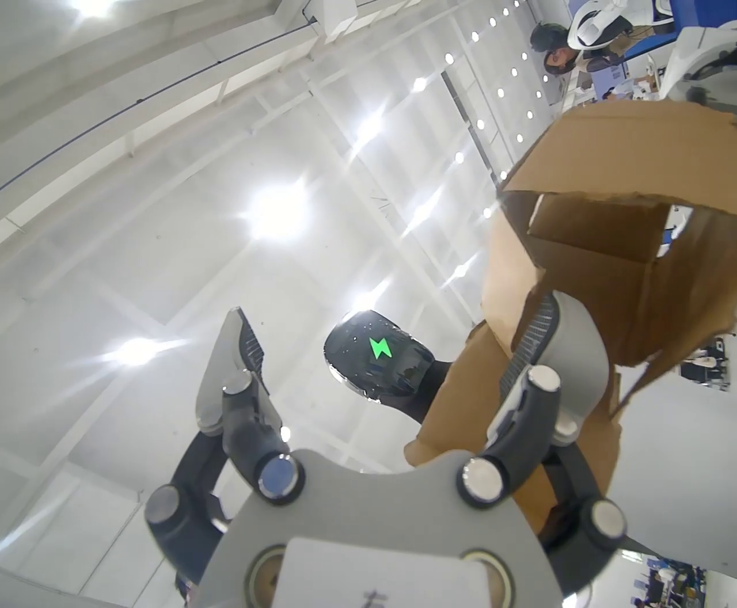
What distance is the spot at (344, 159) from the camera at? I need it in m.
Its depth is about 4.11 m.

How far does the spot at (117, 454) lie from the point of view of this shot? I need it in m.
It's roughly 2.88 m from the lens.

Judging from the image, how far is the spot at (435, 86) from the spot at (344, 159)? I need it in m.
roughly 2.53 m

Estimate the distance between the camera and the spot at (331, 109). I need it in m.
Approximately 4.00 m.

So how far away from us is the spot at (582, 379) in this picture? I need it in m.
Depth: 0.08 m.

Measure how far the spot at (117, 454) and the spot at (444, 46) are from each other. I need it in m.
Looks like 8.09 m.

